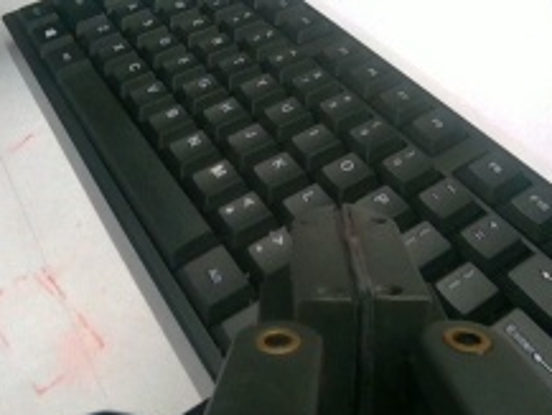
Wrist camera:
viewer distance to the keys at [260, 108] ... 9 inches.
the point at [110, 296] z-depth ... 7 inches.
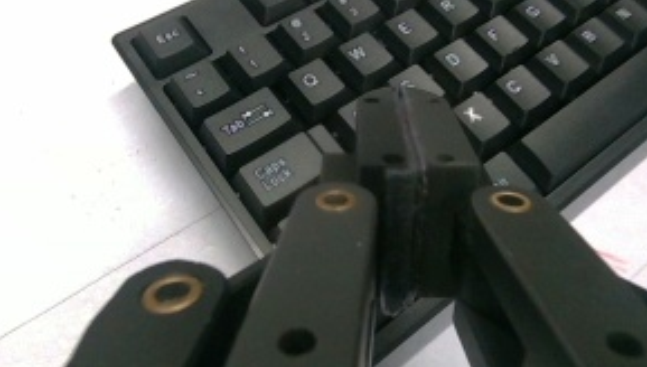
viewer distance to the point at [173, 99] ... 6 inches.
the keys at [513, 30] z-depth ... 6 inches.
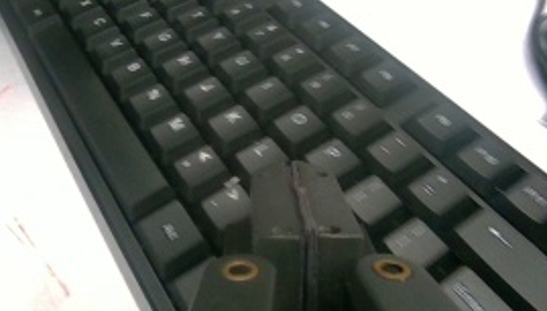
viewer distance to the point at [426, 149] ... 6 inches.
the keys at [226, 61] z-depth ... 7 inches.
